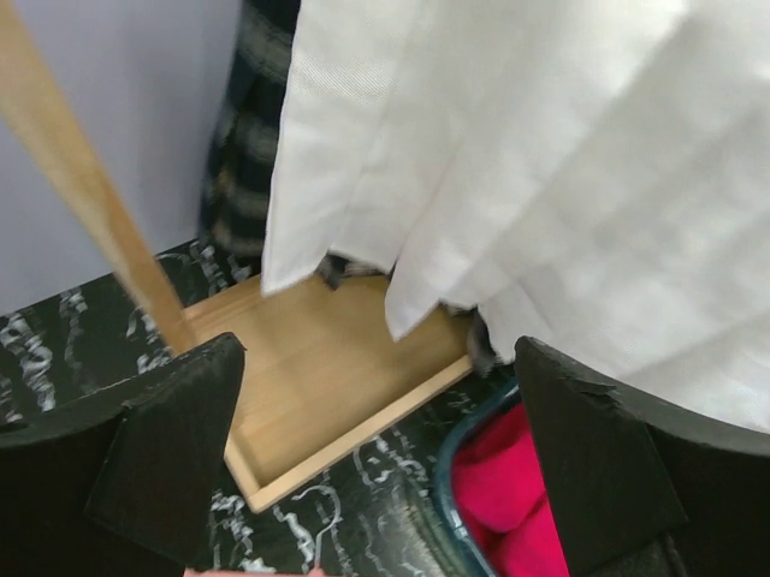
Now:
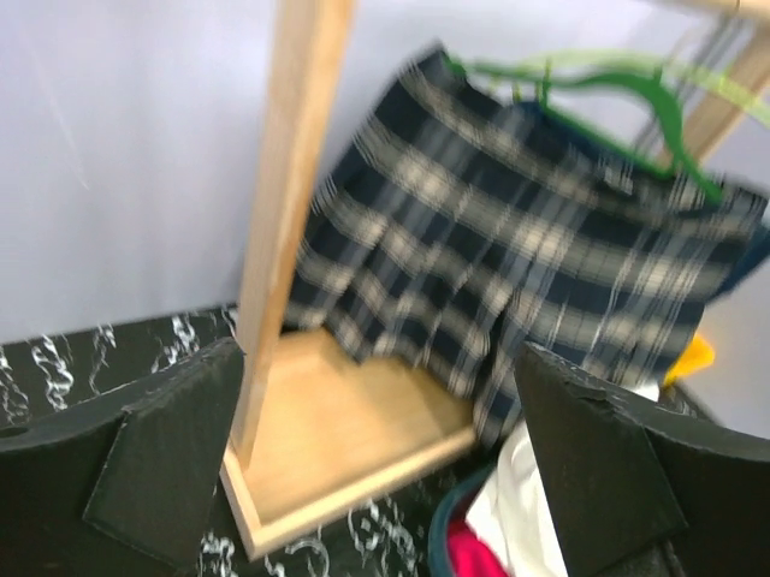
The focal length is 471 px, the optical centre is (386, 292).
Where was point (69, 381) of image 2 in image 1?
[45, 358]
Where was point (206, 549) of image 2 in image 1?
[215, 507]
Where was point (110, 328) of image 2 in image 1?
[76, 291]
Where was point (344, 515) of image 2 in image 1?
[349, 452]
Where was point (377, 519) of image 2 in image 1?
[384, 451]
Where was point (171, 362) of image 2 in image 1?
[146, 319]
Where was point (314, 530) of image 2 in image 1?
[320, 474]
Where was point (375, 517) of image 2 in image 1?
[383, 450]
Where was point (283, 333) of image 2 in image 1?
[257, 268]
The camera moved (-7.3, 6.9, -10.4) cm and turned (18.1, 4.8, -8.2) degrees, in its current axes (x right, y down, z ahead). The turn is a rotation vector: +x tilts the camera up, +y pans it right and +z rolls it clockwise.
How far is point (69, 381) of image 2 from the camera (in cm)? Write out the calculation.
In image 1: (45, 358)
Lens distortion: small
Without the rotation = (45, 358) rotated by (-18.1, -4.8, 8.2) degrees = (-72, 470)
Shift in x = -72 - 69 = -141 px
Pixels from centre = -72 - 386 = -458 px
Depth = (focal length · move right - pixels from centre · move ahead) / shift = (471 · (-7.3) - (-458) · (-10.4)) / (-141) = (-3438.3 - 4763.2) / (-141) = -8201.5 / (-141) = 58.2 cm
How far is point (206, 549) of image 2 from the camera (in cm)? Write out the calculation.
In image 1: (215, 507)
Lens distortion: small
Without the rotation = (215, 507) rotated by (-18.1, -4.8, 8.2) degrees = (72, 700)
Shift in y = 700 - 549 = 151 px
Pixels from centre = 700 - 292 = 408 px
Depth = (focal length · move down - pixels from centre · move ahead) / shift = (471 · 6.9 - 408 · (-10.4)) / 151 = (3249.9 - (-4243.2)) / 151 = 7493.1 / 151 = 49.6 cm
